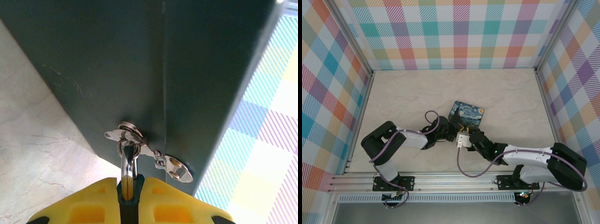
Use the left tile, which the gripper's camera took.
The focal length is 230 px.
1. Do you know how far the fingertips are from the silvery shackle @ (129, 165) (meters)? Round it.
0.01
